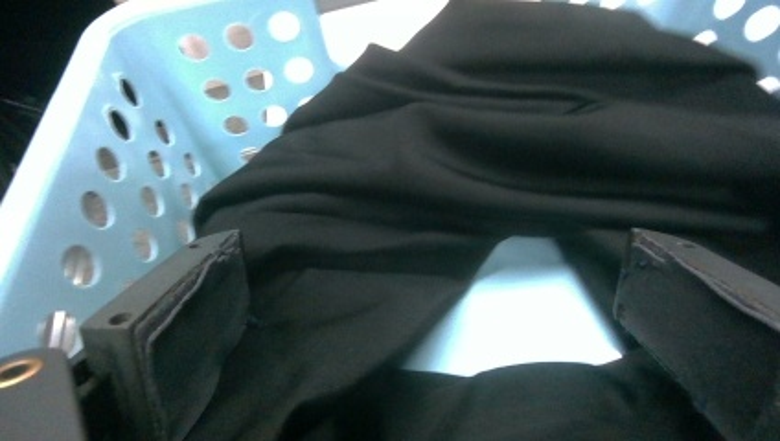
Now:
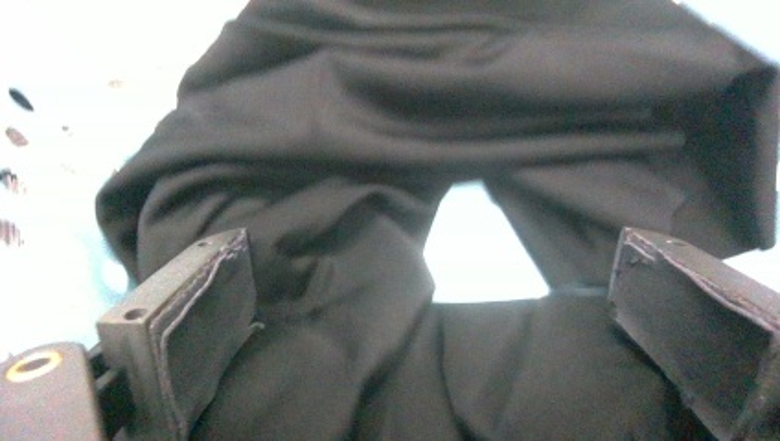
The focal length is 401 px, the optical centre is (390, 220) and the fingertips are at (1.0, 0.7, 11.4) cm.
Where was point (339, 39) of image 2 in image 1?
[433, 97]
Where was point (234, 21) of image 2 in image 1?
[342, 74]
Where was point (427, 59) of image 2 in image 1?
[515, 115]
